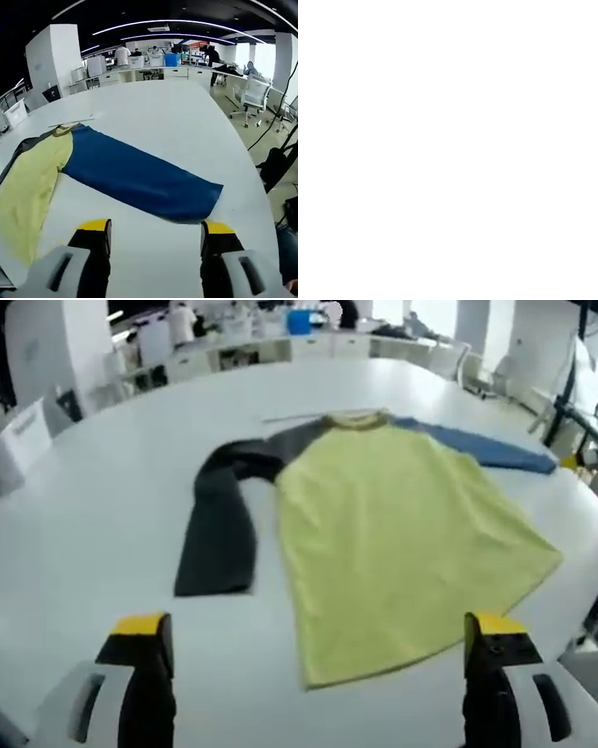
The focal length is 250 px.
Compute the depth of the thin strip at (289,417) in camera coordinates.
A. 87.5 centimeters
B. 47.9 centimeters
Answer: B
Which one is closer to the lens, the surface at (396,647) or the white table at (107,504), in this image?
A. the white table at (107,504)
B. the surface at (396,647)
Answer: B
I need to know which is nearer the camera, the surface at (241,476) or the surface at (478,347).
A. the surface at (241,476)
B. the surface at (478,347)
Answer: A
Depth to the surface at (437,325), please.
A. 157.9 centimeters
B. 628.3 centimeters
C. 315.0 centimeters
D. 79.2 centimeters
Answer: C
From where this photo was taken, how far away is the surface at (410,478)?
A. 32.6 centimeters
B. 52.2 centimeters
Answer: A
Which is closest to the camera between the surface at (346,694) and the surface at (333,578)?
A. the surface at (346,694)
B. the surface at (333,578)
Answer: A
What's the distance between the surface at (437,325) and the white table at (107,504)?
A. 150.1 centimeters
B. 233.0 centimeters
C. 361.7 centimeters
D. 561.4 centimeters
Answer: D
